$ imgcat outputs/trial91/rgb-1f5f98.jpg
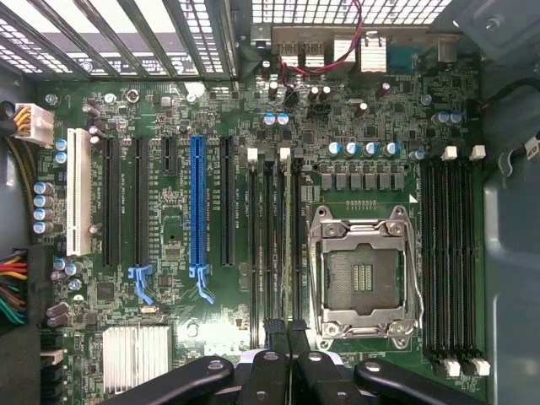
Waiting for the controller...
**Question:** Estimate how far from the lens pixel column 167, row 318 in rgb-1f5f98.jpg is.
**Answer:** 9.3 inches.

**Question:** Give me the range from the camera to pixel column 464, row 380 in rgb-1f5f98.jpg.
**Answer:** 9.5 inches.

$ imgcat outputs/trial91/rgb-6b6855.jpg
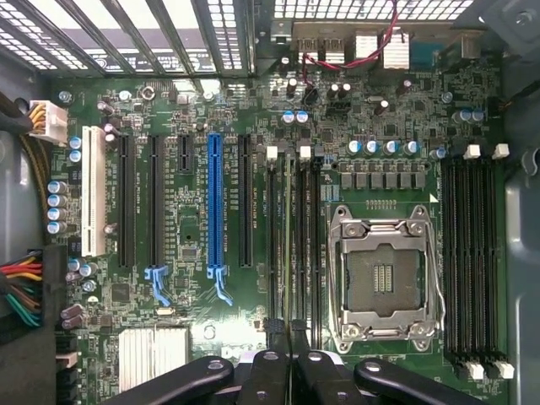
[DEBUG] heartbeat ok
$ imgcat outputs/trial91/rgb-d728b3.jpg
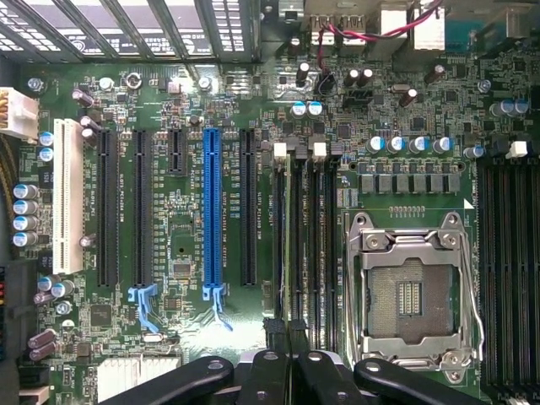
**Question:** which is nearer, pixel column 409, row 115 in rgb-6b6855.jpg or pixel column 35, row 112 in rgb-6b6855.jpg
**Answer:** Pixel column 35, row 112 in rgb-6b6855.jpg.

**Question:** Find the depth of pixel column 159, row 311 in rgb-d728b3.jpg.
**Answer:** 7.7 inches.

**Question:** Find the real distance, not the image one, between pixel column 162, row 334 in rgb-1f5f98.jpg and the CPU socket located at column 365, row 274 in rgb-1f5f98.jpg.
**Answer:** 5.8 inches.

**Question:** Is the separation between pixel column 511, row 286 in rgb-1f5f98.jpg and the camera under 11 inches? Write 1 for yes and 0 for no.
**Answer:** 1

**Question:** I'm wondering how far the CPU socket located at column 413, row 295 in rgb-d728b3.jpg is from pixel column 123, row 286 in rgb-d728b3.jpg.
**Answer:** 6.8 inches.

